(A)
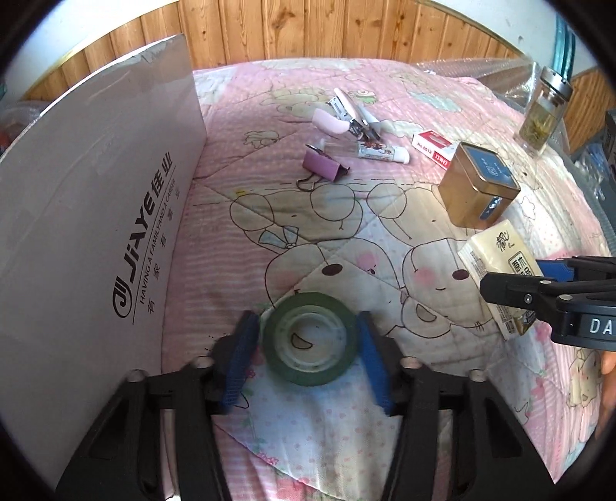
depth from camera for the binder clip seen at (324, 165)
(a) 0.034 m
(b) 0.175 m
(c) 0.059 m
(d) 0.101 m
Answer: b
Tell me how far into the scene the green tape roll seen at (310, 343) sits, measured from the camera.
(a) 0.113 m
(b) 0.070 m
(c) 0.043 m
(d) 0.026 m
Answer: a
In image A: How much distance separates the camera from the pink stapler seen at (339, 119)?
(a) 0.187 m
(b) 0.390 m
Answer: a
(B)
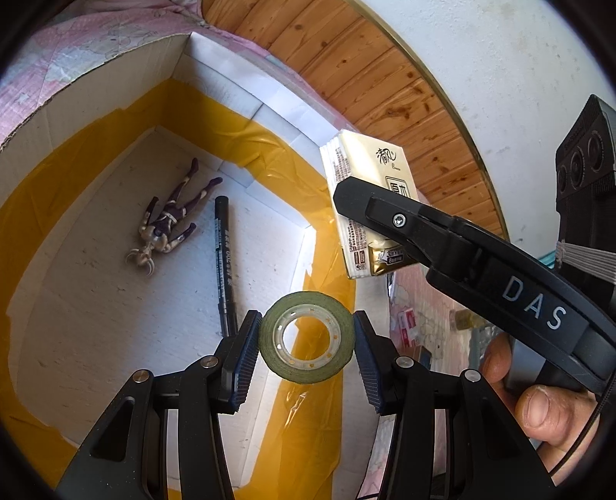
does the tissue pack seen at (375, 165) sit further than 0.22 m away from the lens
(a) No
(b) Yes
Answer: a
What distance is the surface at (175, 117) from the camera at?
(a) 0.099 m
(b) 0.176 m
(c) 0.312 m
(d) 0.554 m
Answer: b
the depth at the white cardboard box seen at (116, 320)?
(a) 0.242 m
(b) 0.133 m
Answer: b
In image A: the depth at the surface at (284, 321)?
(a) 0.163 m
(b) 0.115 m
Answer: b
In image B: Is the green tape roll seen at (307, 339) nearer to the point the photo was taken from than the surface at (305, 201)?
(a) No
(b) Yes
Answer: b
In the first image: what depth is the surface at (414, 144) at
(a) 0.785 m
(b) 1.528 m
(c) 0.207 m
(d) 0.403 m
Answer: c
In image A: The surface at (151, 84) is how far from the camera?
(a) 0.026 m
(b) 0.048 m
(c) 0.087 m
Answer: c
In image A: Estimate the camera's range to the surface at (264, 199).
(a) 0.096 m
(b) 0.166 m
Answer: b
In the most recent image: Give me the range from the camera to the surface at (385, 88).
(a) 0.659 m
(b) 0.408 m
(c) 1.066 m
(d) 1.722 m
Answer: b
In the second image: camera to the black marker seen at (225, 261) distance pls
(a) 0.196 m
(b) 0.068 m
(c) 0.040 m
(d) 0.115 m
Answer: a
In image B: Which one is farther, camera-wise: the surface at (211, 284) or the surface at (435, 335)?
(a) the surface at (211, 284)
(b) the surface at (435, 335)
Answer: b
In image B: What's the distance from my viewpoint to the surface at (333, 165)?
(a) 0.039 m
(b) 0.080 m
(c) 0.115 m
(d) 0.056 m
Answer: c
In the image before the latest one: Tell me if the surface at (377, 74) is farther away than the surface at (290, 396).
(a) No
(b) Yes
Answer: b
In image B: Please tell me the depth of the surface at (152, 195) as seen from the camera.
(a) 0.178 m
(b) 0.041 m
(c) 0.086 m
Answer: a
